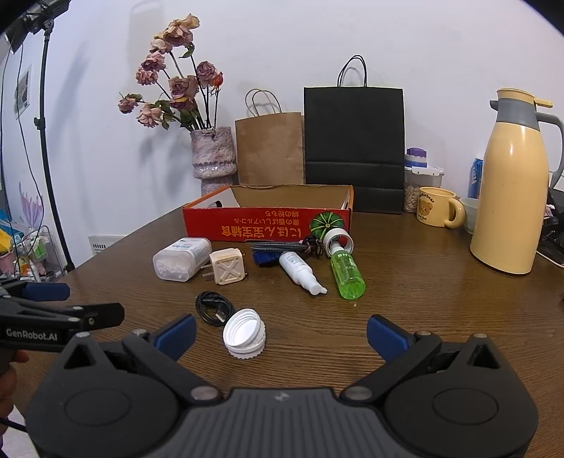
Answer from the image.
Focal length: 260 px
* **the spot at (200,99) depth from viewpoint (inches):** 28.6
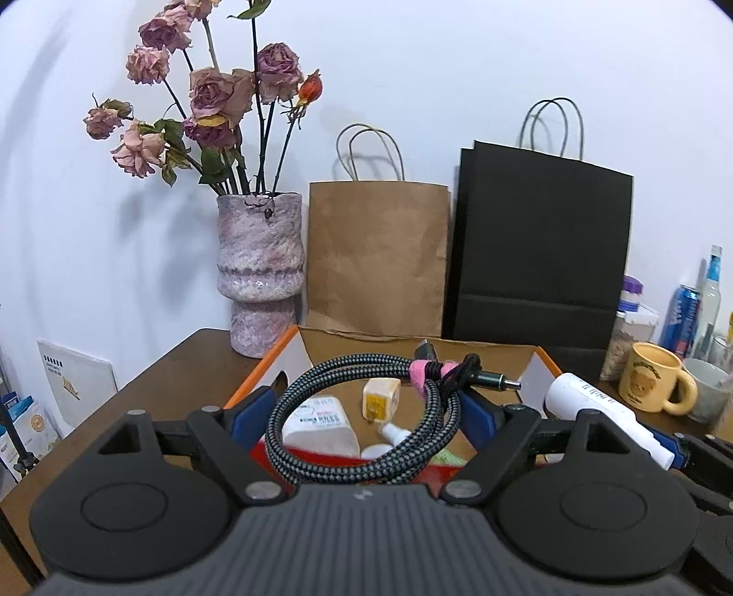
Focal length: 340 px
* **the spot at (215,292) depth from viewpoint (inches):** 23.4
